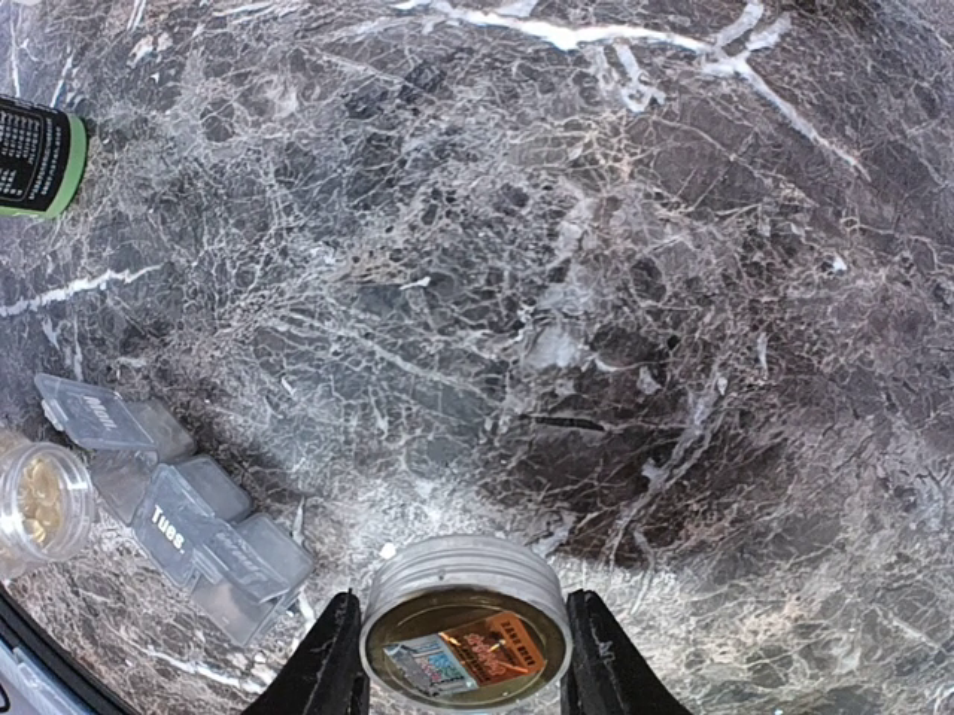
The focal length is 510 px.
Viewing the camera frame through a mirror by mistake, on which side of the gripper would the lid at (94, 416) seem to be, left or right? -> right
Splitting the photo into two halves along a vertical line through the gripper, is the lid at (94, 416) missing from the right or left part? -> right
